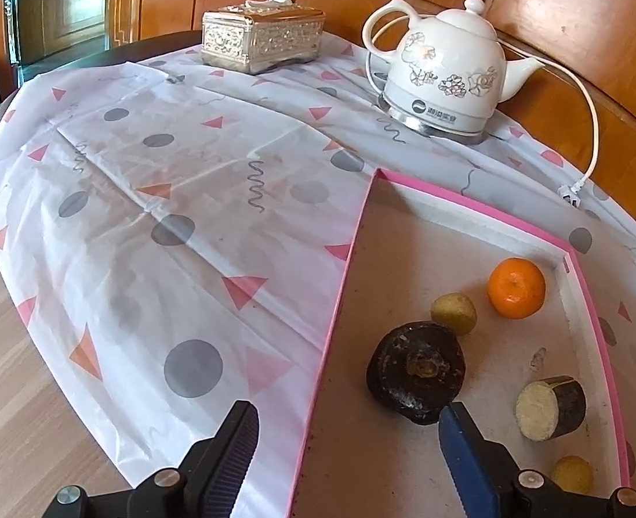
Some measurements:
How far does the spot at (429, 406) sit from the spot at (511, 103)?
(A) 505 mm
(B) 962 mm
A
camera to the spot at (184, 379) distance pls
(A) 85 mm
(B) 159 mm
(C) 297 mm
B
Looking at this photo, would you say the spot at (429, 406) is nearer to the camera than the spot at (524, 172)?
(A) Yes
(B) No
A
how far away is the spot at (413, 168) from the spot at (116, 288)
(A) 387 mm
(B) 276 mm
B
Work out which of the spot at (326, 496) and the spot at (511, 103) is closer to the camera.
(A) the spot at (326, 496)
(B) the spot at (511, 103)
A
